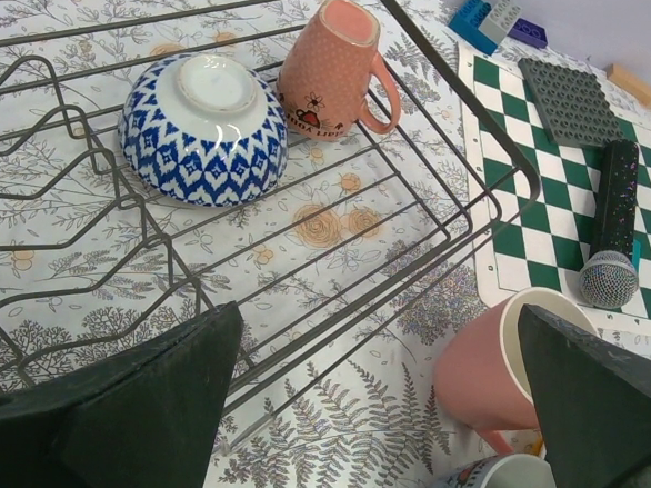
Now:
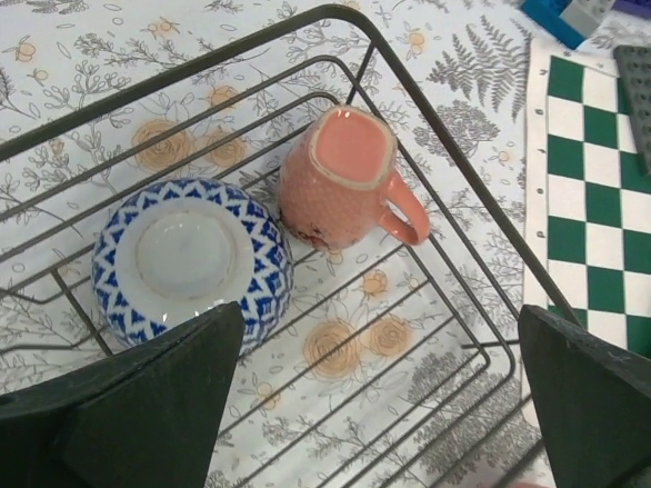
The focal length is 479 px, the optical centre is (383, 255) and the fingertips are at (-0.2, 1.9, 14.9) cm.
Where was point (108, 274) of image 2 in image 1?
[148, 96]
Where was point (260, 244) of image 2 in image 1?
[271, 98]
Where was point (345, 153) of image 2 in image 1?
[346, 22]
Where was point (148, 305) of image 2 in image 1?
[182, 117]
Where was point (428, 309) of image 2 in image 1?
[395, 207]
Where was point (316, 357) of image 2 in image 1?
[301, 225]
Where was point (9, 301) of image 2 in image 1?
[31, 148]
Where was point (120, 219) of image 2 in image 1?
[159, 64]
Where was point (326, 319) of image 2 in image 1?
[311, 202]
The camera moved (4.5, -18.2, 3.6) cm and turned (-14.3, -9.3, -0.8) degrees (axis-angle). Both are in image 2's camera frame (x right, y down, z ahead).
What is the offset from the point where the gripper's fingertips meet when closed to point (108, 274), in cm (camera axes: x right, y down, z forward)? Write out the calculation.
Match in image 1: (148, 96)
Lens distortion: small
Without the rotation = (148, 96) rotated by (14.3, 9.3, 0.8) degrees = (220, -38)
Parallax in y = -38 - 274 = -312 px
Pixels from centre = -38 - 255 = -293 px
Depth = (focal length × move down - pixels from centre × move ahead) / parallax = (479 × (-18.2) - (-293) × 3.6) / (-312) = (-8717.8 - (-1054.8)) / (-312) = -7663 / (-312) = 24.6 cm
Right of the camera ≈ -14.3 cm
Down from the camera ≈ 1.0 cm
From the fingertips = (right, down, depth) - fingertips = (-14.3, 1.0, 24.6) - (-0.2, 1.9, 14.9) = (-14.1, -0.9, 9.7) cm
Would the fingertips close on that exact spot? no
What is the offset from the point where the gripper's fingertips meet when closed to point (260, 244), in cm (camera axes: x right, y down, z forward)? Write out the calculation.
Match in image 1: (271, 98)
Lens distortion: small
Without the rotation = (271, 98) rotated by (14.3, 9.3, 0.8) degrees = (346, -45)
Parallax in y = -45 - 244 = -289 px
Pixels from centre = -45 - 255 = -300 px
Depth = (focal length × move down - pixels from centre × move ahead) / parallax = (479 × (-18.2) - (-300) × 3.6) / (-289) = (-8717.8 - (-1080)) / (-289) = -7637.8 / (-289) = 26.4 cm
Right of the camera = (x - centre x) × depth / focal length = (260 - 383) × 26.4 / 479 = -6.8 cm
Down from the camera = (y - centre y) × depth / focal length = (244 - 255) × 26.4 / 479 = -0.6 cm
From the fingertips = (right, down, depth) - fingertips = (-6.8, -0.6, 26.4) - (-0.2, 1.9, 14.9) = (-6.6, -2.5, 11.5) cm
Would the fingertips close on that exact spot? no
